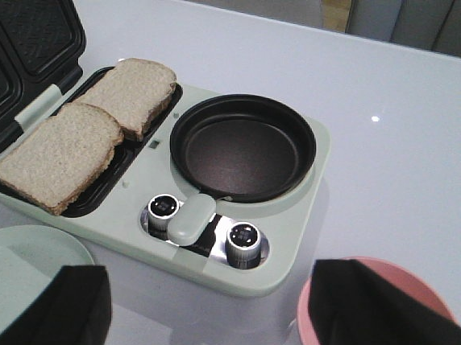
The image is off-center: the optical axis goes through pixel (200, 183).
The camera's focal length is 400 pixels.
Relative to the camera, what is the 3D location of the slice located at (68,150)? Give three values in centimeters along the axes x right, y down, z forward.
(-14.8, -3.7, 44.3)
